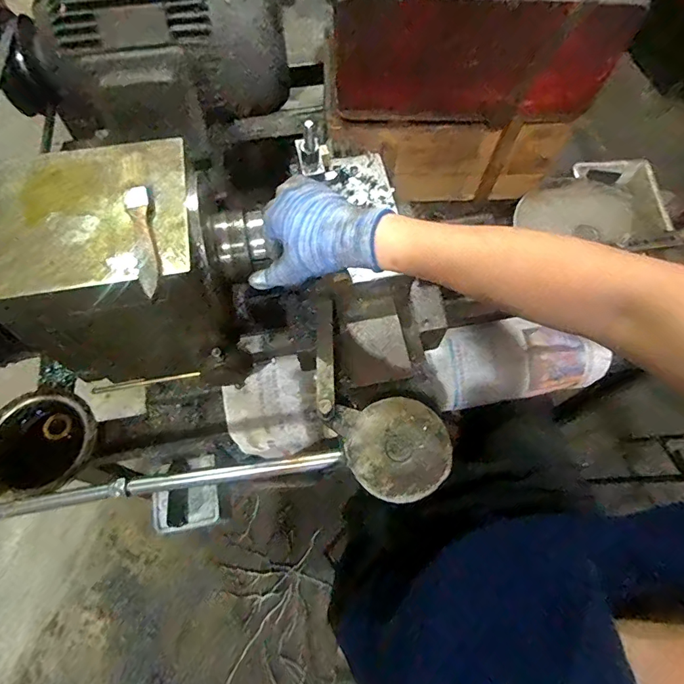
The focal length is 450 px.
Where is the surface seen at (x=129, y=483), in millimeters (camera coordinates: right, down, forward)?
(-210, 140, 445)

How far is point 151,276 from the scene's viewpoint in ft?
1.186

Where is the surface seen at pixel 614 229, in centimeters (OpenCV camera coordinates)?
(35.7, -14.7, 59.0)

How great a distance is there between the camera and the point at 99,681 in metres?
1.093

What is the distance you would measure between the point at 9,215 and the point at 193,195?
157mm

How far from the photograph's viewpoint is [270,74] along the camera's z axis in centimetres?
62.9

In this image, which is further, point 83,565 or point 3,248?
point 83,565

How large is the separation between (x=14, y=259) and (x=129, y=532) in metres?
1.112

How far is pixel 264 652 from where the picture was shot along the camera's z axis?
3.605 ft

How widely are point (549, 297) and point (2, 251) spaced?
1.459ft

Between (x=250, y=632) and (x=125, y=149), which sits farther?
(x=250, y=632)

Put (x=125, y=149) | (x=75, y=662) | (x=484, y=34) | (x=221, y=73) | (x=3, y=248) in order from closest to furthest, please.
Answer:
1. (x=3, y=248)
2. (x=125, y=149)
3. (x=484, y=34)
4. (x=221, y=73)
5. (x=75, y=662)

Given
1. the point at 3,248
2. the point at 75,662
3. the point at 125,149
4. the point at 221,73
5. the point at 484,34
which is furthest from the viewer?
the point at 75,662

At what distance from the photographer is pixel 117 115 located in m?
0.594

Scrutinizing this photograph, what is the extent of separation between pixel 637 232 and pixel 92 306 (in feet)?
2.108

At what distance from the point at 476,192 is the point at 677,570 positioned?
1.910 feet

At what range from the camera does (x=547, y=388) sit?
650 millimetres

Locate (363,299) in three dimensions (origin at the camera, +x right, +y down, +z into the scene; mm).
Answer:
(25, -50, 521)

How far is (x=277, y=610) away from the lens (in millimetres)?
1143

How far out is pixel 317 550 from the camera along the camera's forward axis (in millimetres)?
1228

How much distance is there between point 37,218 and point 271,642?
3.646 ft

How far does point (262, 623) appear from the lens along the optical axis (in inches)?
44.29

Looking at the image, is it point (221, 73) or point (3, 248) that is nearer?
point (3, 248)
